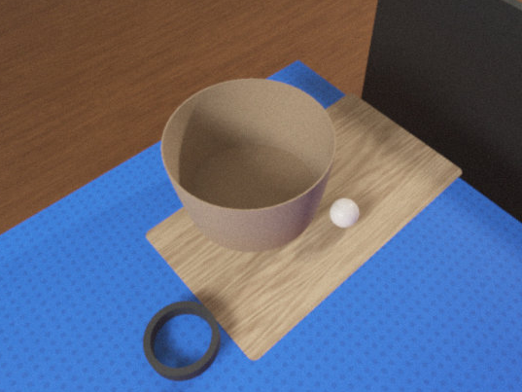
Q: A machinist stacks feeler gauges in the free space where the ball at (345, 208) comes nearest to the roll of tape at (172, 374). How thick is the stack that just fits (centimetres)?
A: 21.7
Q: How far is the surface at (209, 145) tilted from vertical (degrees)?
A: 9
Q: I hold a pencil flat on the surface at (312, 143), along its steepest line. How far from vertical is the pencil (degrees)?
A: 7
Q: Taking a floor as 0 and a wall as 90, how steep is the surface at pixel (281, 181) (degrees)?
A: 0
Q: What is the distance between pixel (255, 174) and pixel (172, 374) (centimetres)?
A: 32.6
